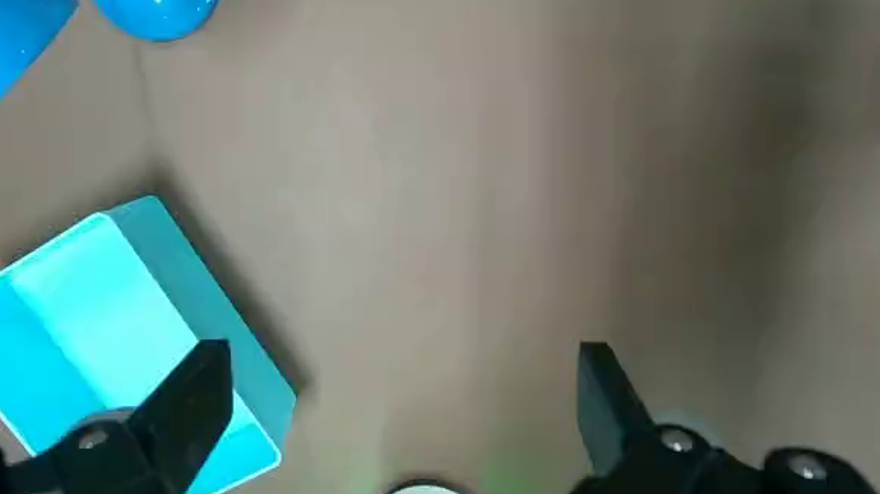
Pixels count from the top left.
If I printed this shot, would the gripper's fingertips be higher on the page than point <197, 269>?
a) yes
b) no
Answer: b) no
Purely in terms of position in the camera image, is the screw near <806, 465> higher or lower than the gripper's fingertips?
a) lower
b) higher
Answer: a) lower
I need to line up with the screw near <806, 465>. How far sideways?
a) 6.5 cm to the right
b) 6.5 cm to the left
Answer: a) 6.5 cm to the right
